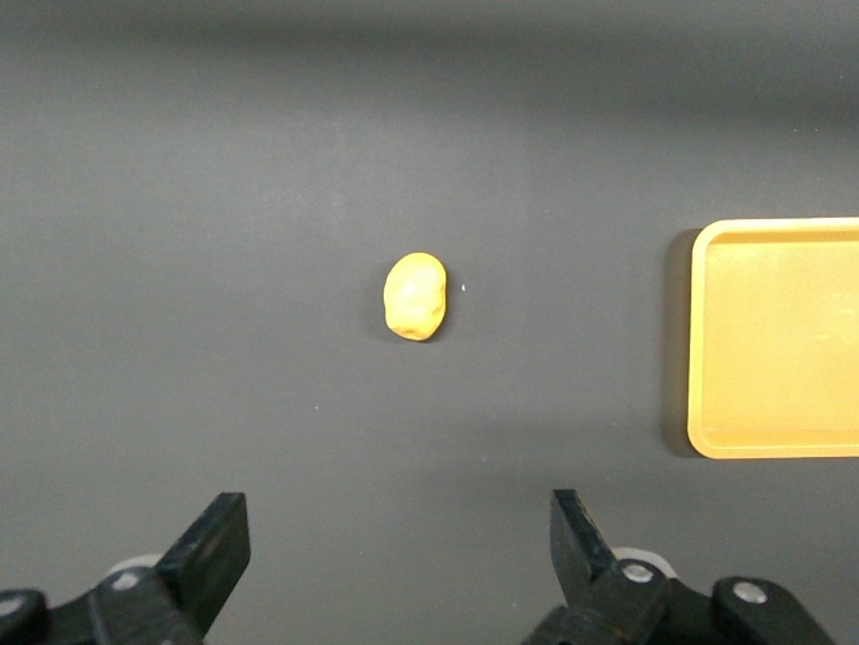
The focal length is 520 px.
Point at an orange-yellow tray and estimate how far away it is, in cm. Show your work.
Position in the image: (773, 332)
Opposite edges: (773, 221), (773, 456)
Apparent size = 456 - 221 = 235 px
True size ≈ 26.0 cm
Depth = focal length * true size / apparent size = 520 * 26.0 / 235 = 57.5 cm
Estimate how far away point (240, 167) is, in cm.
58.2
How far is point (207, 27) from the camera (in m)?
0.57
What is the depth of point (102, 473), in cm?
61.6
